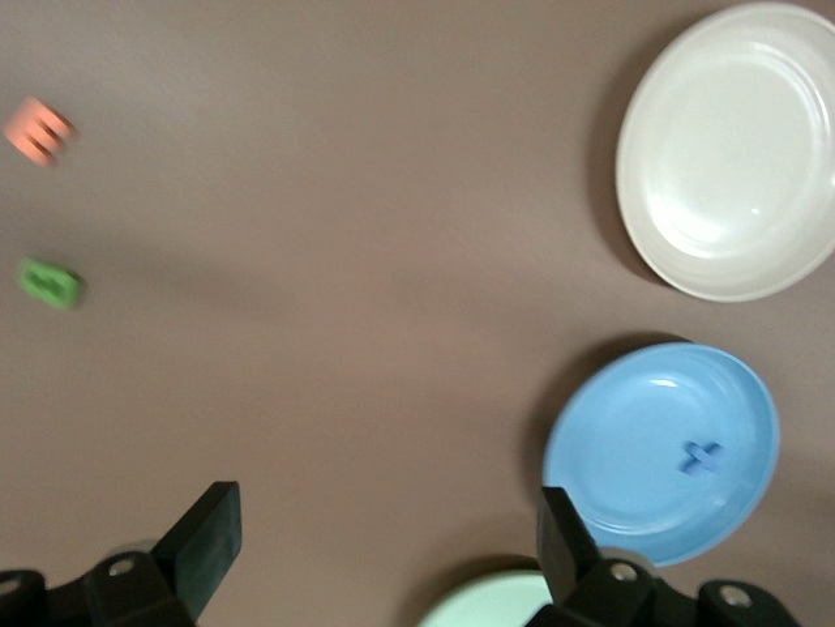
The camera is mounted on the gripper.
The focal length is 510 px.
How wide do my fingers need to spread to hold the green letter near (50, 282) in inches? No need to be exact.
Approximately 1 inch
What's the range from the camera to the green letter near (50, 282) in inches? No need to be exact.
Approximately 13 inches
